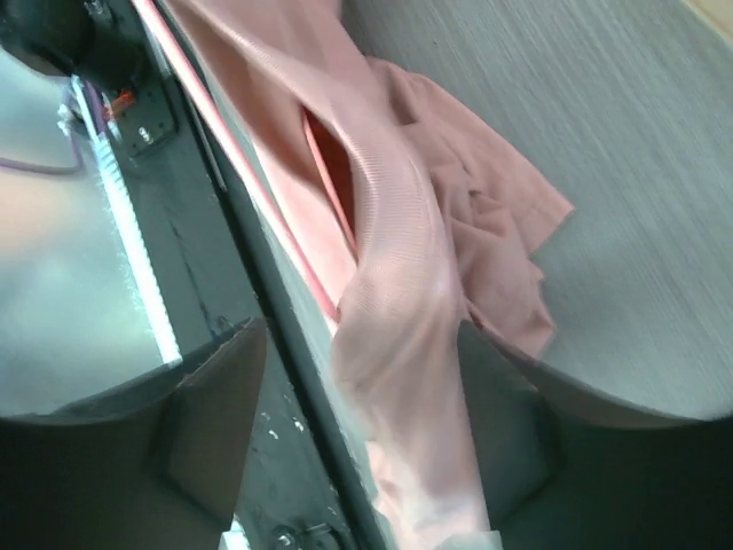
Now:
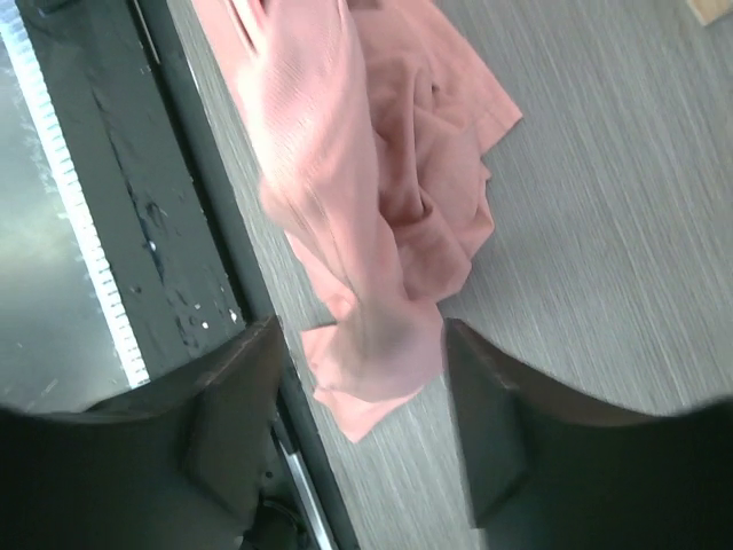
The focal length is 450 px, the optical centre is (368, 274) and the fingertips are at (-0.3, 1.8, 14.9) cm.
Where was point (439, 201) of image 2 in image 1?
[488, 310]
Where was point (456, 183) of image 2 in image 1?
[505, 291]
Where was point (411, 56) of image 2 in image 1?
[446, 170]
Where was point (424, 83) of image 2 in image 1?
[461, 199]
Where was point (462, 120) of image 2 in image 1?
[506, 227]
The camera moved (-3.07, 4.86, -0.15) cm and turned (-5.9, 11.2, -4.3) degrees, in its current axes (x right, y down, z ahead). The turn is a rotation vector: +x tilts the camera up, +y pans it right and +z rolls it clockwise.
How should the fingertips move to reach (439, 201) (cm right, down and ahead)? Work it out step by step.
In image 1: (488, 310)
Lens distortion: small
Without the rotation = (488, 310) rotated by (5.9, -11.2, 4.3) degrees = (396, 268)
Parallax in y = 268 − 201 = 67 px
Pixels from centre = 268 − 274 = -6 px
Depth = (focal length × move down − pixels from centre × move ahead) / parallax = (450 × 4.86 − (-6) × (-0.15)) / 67 = (2187 − 0.9) / 67 = 2186.1 / 67 = 32.6 cm
Right of the camera = (x − centre x) × depth / focal length = (439 − 368) × 32.6 / 450 = 5.1 cm
Down from the camera = (y − centre y) × depth / focal length = (201 − 274) × 32.6 / 450 = -5.3 cm
Offset = (right, down, depth) − fingertips = (5.1, -5.3, 32.6) − (-0.3, 1.8, 14.9) = (5.4, -7.1, 17.7) cm
Between the fingers? no
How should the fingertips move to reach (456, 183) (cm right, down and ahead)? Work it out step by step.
In image 1: (505, 291)
Lens distortion: small
Without the rotation = (505, 291) rotated by (5.9, -11.2, 4.3) degrees = (413, 251)
Parallax in y = 251 − 183 = 68 px
Pixels from centre = 251 − 274 = -23 px
Depth = (focal length × move down − pixels from centre × move ahead) / parallax = (450 × 4.86 − (-23) × (-0.15)) / 68 = (2187 − 3.45) / 68 = 2183.55 / 68 = 32.1 cm
Right of the camera = (x − centre x) × depth / focal length = (456 − 368) × 32.1 / 450 = 6.3 cm
Down from the camera = (y − centre y) × depth / focal length = (183 − 274) × 32.1 / 450 = -6.5 cm
Offset = (right, down, depth) − fingertips = (6.3, -6.5, 32.1) − (-0.3, 1.8, 14.9) = (6.6, -8.3, 17.2) cm
Between the fingers? no
